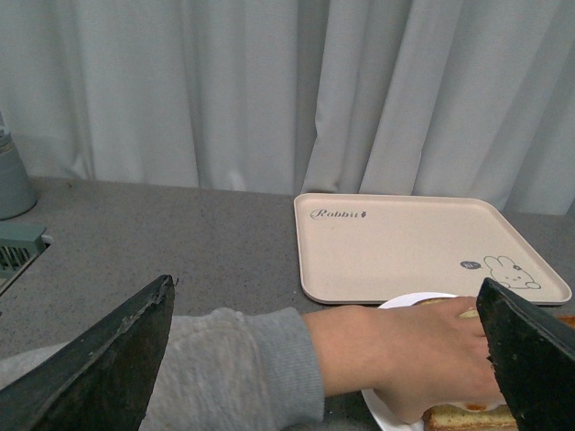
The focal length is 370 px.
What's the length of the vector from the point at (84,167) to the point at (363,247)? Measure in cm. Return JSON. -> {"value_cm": 53.8}
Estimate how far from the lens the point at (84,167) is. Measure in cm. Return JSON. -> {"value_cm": 69.2}
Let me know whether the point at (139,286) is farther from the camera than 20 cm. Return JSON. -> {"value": true}
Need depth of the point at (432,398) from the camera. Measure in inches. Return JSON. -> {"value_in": 10.1}
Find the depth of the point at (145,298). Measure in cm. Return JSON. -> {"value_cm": 8.6}
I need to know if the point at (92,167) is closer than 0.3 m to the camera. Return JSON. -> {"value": false}
